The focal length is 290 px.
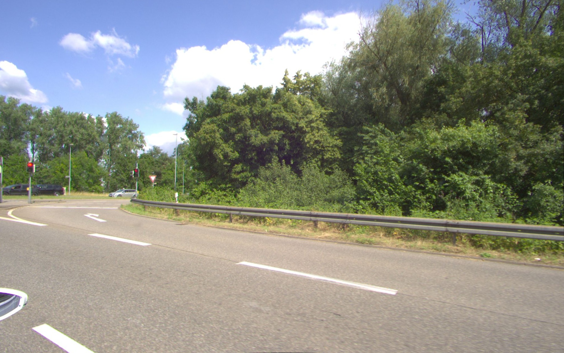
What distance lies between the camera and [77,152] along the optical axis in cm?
7853

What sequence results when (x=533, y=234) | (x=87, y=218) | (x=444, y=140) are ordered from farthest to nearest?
(x=87, y=218)
(x=444, y=140)
(x=533, y=234)

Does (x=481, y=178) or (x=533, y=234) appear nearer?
(x=533, y=234)

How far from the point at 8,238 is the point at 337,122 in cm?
2429

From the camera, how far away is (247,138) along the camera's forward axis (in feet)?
75.0

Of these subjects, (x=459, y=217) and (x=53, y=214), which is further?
(x=53, y=214)

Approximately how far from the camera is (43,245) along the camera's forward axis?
7098 millimetres

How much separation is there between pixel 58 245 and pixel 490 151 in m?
13.8

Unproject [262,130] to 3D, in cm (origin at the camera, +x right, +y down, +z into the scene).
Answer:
(-161, -395, 2290)

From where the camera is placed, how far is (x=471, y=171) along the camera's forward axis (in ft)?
35.4

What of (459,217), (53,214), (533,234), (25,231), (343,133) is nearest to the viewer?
(533,234)

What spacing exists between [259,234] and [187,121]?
2629 centimetres

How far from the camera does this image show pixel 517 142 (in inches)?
490

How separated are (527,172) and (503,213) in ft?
5.58

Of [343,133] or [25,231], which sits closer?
[25,231]

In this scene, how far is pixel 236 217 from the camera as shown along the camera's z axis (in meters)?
12.5

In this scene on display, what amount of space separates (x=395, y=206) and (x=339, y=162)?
14.5 metres

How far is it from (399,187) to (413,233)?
89.1 inches

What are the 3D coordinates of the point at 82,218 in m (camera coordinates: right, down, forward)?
(-9.02, 1.57, 12.99)

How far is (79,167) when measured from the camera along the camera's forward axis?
77.4 meters

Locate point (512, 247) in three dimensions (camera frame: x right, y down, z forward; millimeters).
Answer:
(5857, 1602, 7338)

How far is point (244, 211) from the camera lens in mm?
11452

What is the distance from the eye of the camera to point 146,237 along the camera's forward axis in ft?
27.9
